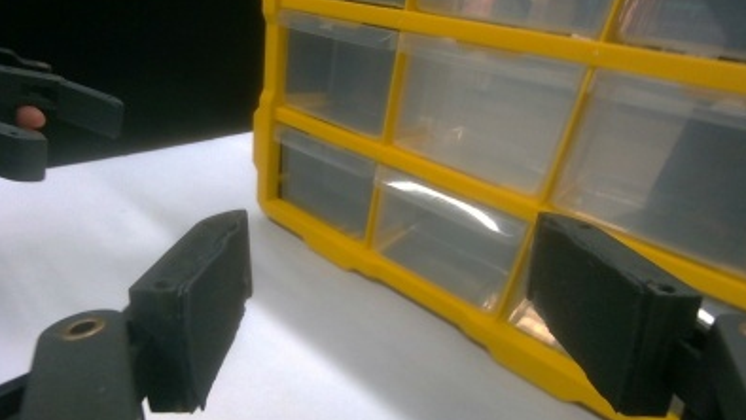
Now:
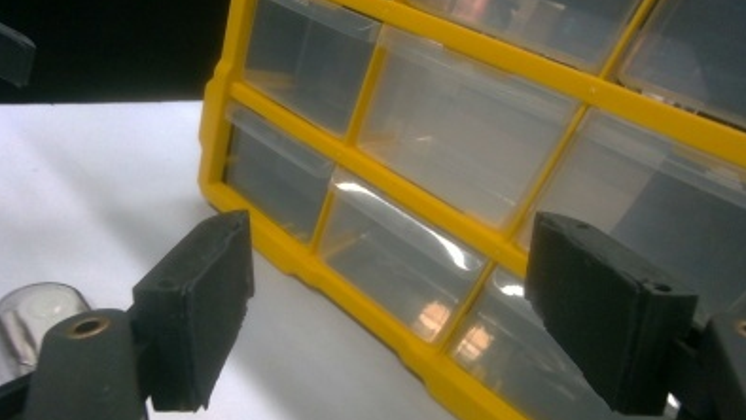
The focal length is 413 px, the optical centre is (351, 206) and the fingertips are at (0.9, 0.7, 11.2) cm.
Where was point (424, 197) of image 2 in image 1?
[461, 177]
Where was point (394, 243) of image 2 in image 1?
[441, 225]
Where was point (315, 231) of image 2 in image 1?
[367, 227]
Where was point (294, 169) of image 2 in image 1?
[341, 174]
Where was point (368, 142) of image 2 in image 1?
[403, 138]
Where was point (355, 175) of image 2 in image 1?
[395, 169]
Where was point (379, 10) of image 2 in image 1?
[395, 21]
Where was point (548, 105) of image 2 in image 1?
[558, 74]
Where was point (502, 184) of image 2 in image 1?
[531, 156]
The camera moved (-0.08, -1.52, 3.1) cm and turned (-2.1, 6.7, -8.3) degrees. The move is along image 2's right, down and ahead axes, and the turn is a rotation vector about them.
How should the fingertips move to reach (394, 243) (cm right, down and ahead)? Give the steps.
In image 1: (441, 225)
Lens distortion: small
Corrected for the turn = (441, 225) rotated by (2.1, -6.7, 8.3) degrees = (389, 219)
Shift in y = 219 - 243 = -24 px
Pixels from centre = 219 - 206 = 13 px
Depth = (focal length * move down - pixels from centre * move ahead) / shift = (413 * (-1.52) - 13 * 3.1) / (-24) = (-627.76 - 40.3) / (-24) = -668.06 / (-24) = 27.8 cm
Right of the camera = (x - centre x) * depth / focal length = (394 - 351) * 27.8 / 413 = 2.9 cm
Down from the camera = (y - centre y) * depth / focal length = (243 - 206) * 27.8 / 413 = 2.5 cm
From the fingertips = (right, down, depth) - fingertips = (2.9, 2.5, 27.8) - (0.9, 0.7, 11.2) = (2.0, 1.8, 16.6) cm
Would the fingertips close on that exact spot? no
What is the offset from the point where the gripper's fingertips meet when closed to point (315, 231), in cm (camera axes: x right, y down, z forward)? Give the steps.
In image 1: (367, 227)
Lens distortion: small
Corrected for the turn = (367, 227) rotated by (2.1, -6.7, 8.3) degrees = (317, 211)
Shift in y = 211 - 231 = -20 px
Pixels from centre = 211 - 206 = 5 px
Depth = (focal length * move down - pixels from centre * move ahead) / shift = (413 * (-1.52) - 5 * 3.1) / (-20) = (-627.76 - 15.5) / (-20) = -643.26 / (-20) = 32.2 cm
Right of the camera = (x - centre x) * depth / focal length = (315 - 351) * 32.2 / 413 = -2.8 cm
Down from the camera = (y - centre y) * depth / focal length = (231 - 206) * 32.2 / 413 = 1.9 cm
From the fingertips = (right, down, depth) - fingertips = (-2.8, 1.9, 32.2) - (0.9, 0.7, 11.2) = (-3.7, 1.2, 21.0) cm
Would the fingertips close on that exact spot? no
